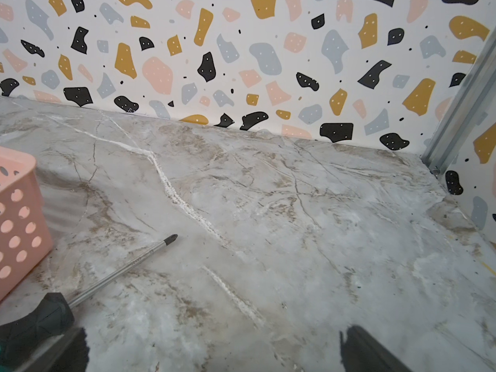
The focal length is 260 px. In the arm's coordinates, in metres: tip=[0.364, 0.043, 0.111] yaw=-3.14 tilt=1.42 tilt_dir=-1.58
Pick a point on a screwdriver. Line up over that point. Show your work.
Screwdriver: at (29, 328)
Spot straight below the gripper: below the picture
Gap right in the picture ≈ -0.116 m
Gap up in the picture ≈ 0.045 m
Picture right, in the arm's axes = (cos(yaw), sin(yaw)) = (cos(-3.14), sin(-3.14)) = (-1.000, -0.002)
Picture up, in the arm's axes = (-sin(yaw), cos(yaw)) = (0.002, -1.000)
Move = gap right * picture right + gap up * picture up = -0.116 * (-1.000, -0.002) + 0.045 * (0.002, -1.000) = (0.116, -0.045) m
Target = tip + move = (0.364, 0.043) + (0.116, -0.045) = (0.480, -0.002) m
Distance to move = sqrt(0.116^2 + (-0.045)^2) = 0.124 m
Lined up already (within 0.02 m)? 0.124 >= 0.02, so no
